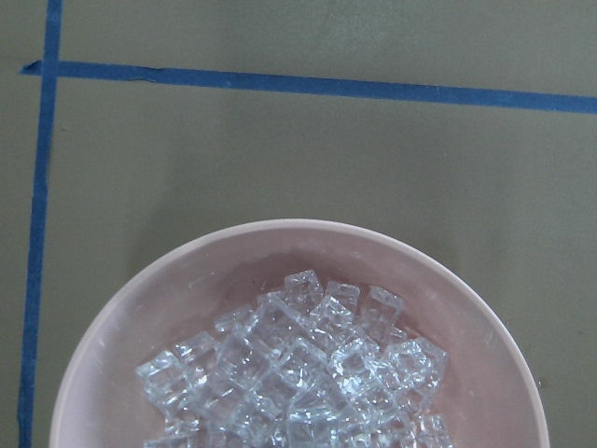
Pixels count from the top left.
how far between the spot at pixel (149, 303) and the spot at pixel (173, 356)
Give it in inches. Number only.
2.1
how far between the spot at pixel (104, 212) and the spot at pixel (134, 16)
Give it in inches. Number only.
4.9
how far between the spot at pixel (494, 368) and the spot at pixel (90, 226)
Give it in inches. Number only.
9.5
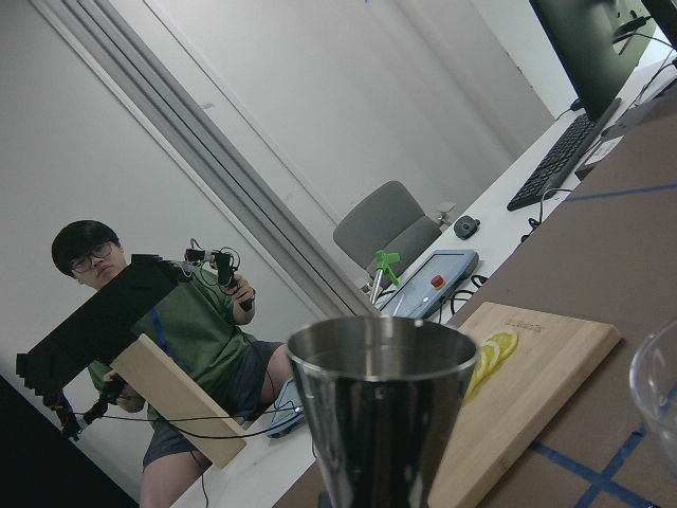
how far between the spot at pixel (656, 286) and the spot at pixel (623, 160)
Give it in inches. Number only.
14.5
how far between the spot at pixel (97, 264) and the spot at pixel (296, 108)
Give it in inches. Number only.
57.6
how far between the spot at pixel (591, 385) and the spot at pixel (512, 240)
Give it in inches. Number only.
27.6
